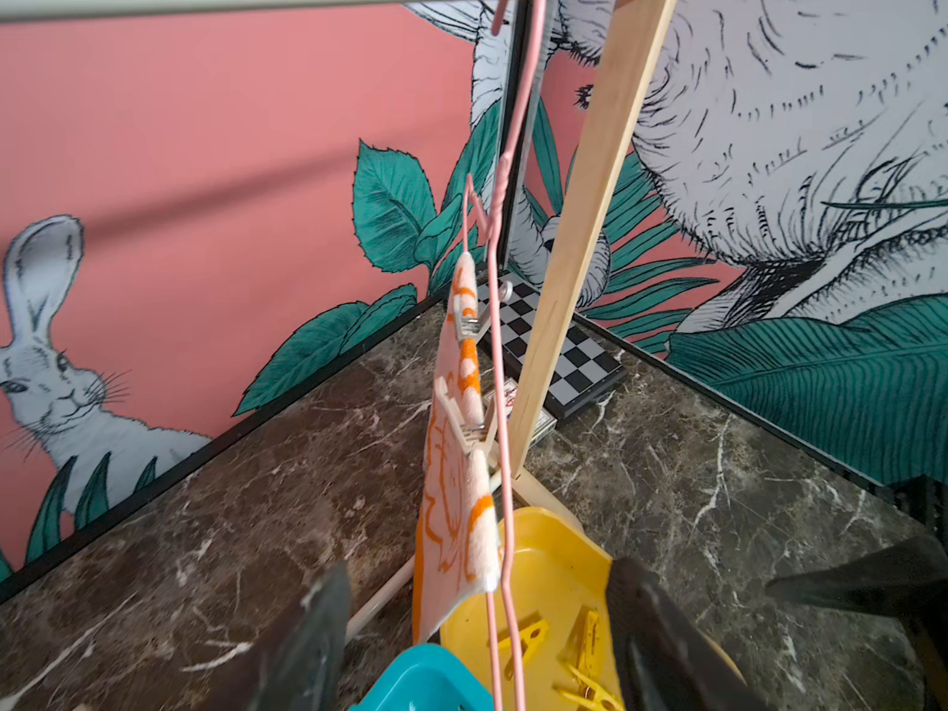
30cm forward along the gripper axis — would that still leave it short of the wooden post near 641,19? no
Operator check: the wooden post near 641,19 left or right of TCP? right
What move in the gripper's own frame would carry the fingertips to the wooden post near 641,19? 8.6cm to the right, 13.3cm up, 19.2cm forward
